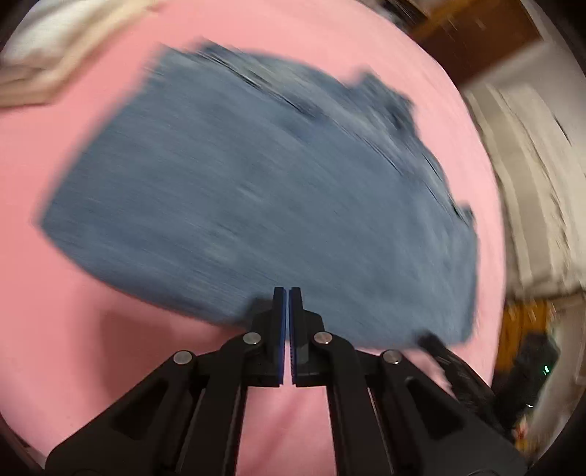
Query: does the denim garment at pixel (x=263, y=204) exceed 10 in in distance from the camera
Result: No.
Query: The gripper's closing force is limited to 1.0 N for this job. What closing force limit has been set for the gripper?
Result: 1.0 N
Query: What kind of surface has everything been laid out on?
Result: A pink surface
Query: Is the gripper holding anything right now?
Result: No, it looks empty
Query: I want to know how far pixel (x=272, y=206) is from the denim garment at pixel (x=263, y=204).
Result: 0.3 in or so.
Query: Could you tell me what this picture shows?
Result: A blue piece of cloth, possibly a denim garment, lies spread out on a pink surface, with black gripper fingers in front of it and dappled light across the scene.
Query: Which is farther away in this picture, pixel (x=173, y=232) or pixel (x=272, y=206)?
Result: Pixel (x=272, y=206).
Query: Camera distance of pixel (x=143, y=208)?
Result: About 5.2 in from the camera.
